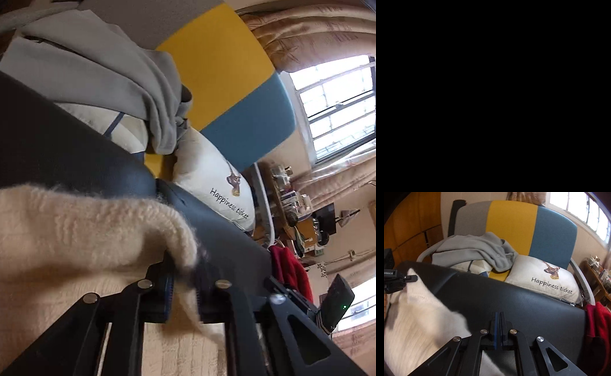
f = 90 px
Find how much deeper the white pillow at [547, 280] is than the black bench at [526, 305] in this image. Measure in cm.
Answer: 20.4
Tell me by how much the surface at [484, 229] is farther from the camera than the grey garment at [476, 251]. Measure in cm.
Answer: 10.7
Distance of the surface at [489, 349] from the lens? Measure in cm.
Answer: 6.4
